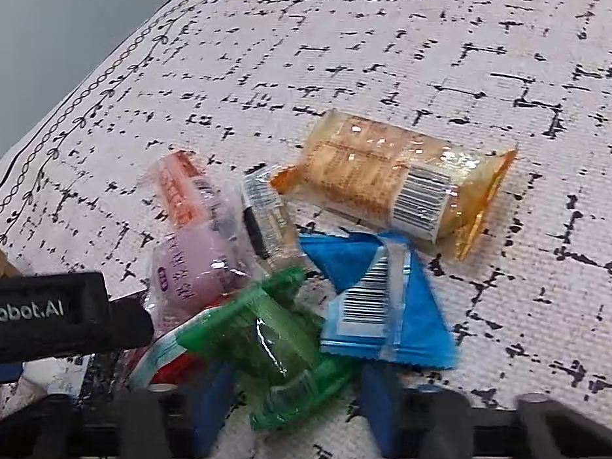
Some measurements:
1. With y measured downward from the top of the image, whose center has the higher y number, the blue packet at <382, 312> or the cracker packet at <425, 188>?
The blue packet.
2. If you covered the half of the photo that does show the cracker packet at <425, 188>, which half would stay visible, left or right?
Left.
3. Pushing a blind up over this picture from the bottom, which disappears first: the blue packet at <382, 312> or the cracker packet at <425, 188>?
The blue packet.
